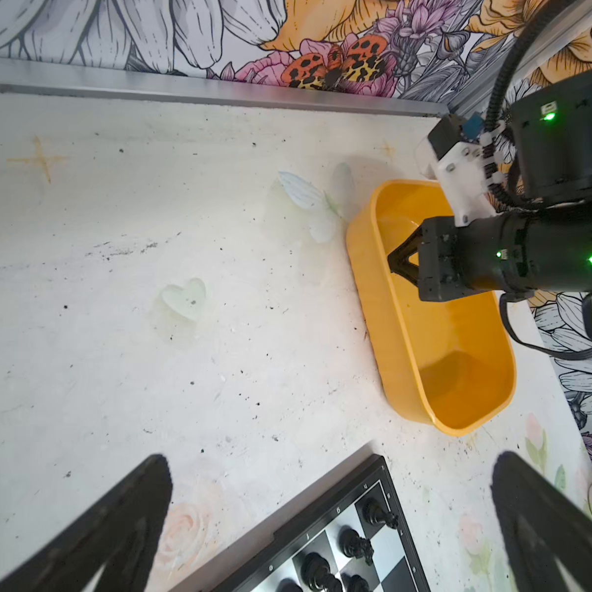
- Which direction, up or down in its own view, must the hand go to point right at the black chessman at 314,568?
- Down
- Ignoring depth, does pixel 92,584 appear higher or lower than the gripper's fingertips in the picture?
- Lower
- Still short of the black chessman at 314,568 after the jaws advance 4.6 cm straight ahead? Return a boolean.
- True
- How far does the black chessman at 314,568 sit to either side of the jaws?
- Left 1.3 cm
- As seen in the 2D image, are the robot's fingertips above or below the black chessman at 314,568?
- Above
